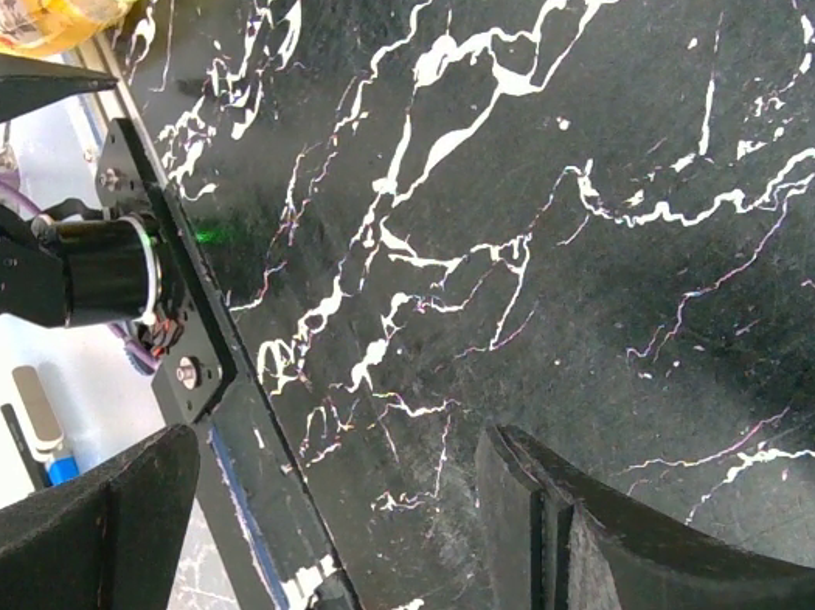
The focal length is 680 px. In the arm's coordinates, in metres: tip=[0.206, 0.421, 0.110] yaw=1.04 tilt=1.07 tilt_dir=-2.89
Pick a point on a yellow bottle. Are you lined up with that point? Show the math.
Yellow bottle: pixel (20, 17)
Spot straight below the gripper: (574, 377)
Offset right in the picture ~ -0.340 m
Offset up in the picture ~ 0.164 m
Picture right, in the arm's axes = (cos(yaw), sin(yaw)) = (cos(1.04), sin(1.04)) = (0.506, 0.862)
Picture up, in the arm's axes = (-sin(yaw), cos(yaw)) = (-0.862, 0.506)
Move = offset right * picture right + offset up * picture up = -0.340 * (0.506, 0.862) + 0.164 * (-0.862, 0.506) = (-0.313, -0.210) m
Goal = tip + move = (0.206, 0.421) + (-0.313, -0.210) = (-0.107, 0.211) m
Distance to move = sqrt((-0.313)**2 + (-0.210)**2) = 0.377 m
Lined up (within 0.02 m)? 0.377 >= 0.02, so no
